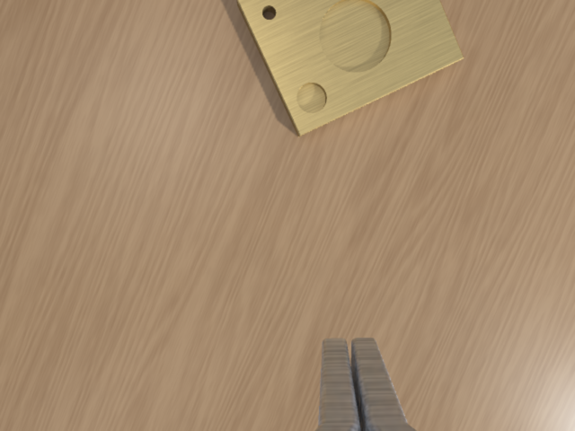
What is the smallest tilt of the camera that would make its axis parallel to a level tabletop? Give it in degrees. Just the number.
83
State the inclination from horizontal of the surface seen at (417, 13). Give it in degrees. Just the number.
0
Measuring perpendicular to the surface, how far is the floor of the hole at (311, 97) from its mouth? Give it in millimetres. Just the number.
5
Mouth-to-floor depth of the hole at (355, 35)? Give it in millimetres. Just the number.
3
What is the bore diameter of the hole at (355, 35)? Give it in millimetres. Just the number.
35
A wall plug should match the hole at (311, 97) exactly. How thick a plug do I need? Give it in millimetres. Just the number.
15
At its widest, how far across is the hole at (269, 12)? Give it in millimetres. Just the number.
7
